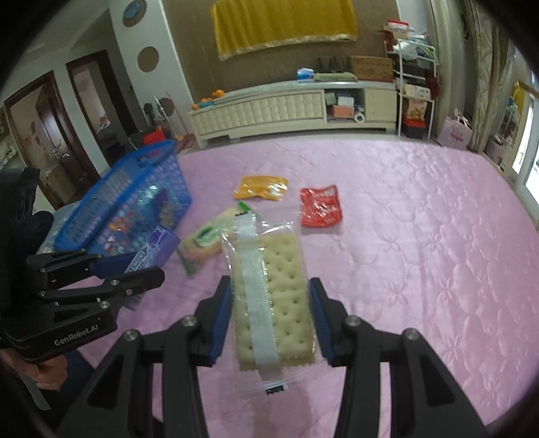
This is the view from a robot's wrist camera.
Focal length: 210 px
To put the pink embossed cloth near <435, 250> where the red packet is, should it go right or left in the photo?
left
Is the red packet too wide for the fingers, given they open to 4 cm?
Yes
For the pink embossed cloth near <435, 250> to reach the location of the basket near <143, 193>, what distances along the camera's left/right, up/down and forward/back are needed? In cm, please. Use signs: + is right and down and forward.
(-40.6, -7.8, +1.7)
